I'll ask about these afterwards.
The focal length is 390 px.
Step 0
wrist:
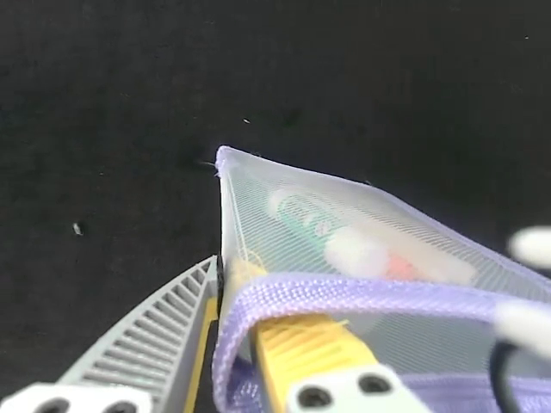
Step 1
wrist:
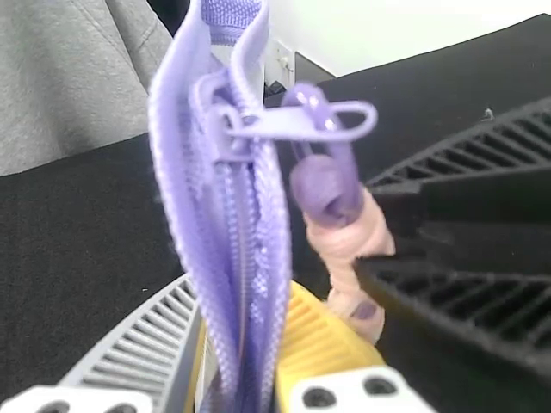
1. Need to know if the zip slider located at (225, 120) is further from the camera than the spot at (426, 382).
no
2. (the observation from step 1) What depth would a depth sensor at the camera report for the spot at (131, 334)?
around 90 millimetres
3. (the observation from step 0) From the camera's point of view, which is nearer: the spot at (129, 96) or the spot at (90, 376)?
the spot at (90, 376)
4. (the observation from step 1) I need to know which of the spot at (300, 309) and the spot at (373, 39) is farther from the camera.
the spot at (373, 39)
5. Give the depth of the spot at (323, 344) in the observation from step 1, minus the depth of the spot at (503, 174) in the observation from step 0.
-222 millimetres
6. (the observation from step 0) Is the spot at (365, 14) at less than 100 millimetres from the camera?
no
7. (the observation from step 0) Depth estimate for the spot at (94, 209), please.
around 273 millimetres
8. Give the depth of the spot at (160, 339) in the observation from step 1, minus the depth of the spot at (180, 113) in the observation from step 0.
-189 millimetres
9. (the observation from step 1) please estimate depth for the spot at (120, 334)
around 89 millimetres
